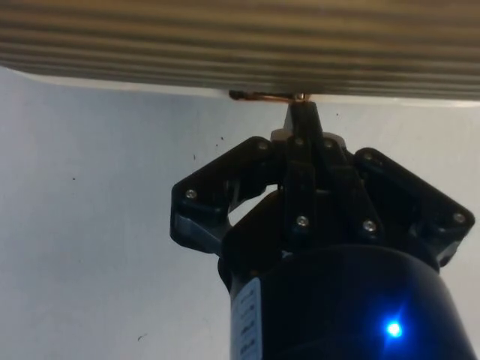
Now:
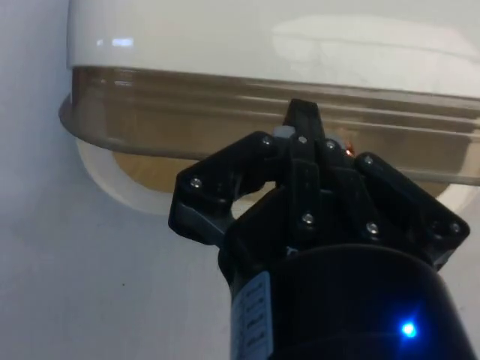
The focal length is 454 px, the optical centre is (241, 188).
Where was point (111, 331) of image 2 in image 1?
[59, 237]
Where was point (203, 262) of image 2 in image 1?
[165, 152]
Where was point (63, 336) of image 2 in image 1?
[1, 243]
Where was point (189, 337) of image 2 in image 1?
[157, 240]
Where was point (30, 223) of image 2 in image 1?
out of view
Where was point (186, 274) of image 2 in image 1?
[144, 167]
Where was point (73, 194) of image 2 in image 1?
out of view
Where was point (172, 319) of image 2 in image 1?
[133, 220]
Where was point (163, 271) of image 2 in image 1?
[113, 165]
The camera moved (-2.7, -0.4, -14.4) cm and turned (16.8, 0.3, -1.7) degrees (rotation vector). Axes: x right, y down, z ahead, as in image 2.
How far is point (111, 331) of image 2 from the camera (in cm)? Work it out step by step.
Same point in image 1: (59, 237)
Lens distortion: small
With the camera's turn undone = (59, 237) rotated by (-16.8, -0.3, 1.7) degrees = (38, 374)
Shift in x = 38 - 111 = -73 px
Pixels from centre = 38 - 241 = -203 px
Depth = (focal length * move right - pixels from centre * move ahead) / shift = (454 * (-2.7) - (-203) * (-14.4)) / (-73) = (-1225.8 - 2923.2) / (-73) = -4149 / (-73) = 56.8 cm
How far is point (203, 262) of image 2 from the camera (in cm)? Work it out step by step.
Same point in image 1: (165, 152)
Lens distortion: small
With the camera's turn undone = (165, 152) rotated by (-16.8, -0.3, 1.7) degrees = (160, 284)
Shift in x = 160 - 203 = -43 px
Pixels from centre = 160 - 241 = -81 px
Depth = (focal length * move right - pixels from centre * move ahead) / shift = (454 * (-2.7) - (-81) * (-14.4)) / (-43) = (-1225.8 - 1166.4) / (-43) = -2392.2 / (-43) = 55.6 cm
